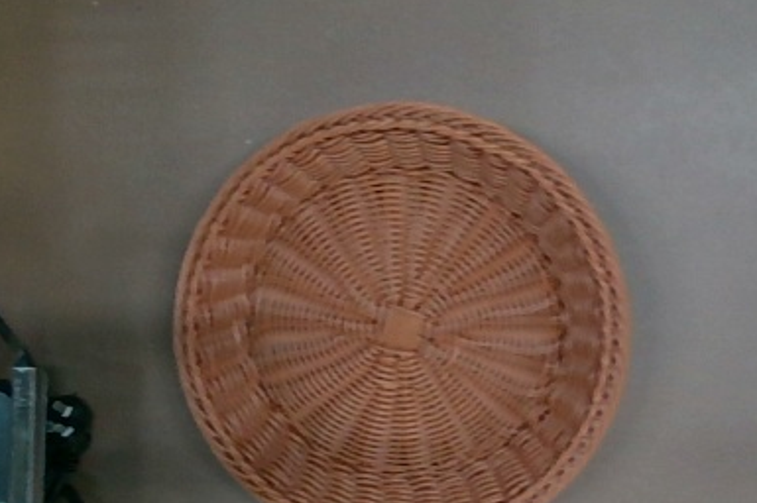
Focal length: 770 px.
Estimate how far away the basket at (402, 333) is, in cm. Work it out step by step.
Actual size ≈ 28.9 cm
Edges: (175, 328), (628, 328)
Size in the image = 628 − 175 = 453 px
Distance = focal length × actual size ÷ size in the image = 770 × 28.9 ÷ 453 = 49.1 cm
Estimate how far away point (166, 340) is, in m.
0.549
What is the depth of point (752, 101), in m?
0.504
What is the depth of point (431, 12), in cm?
50.2
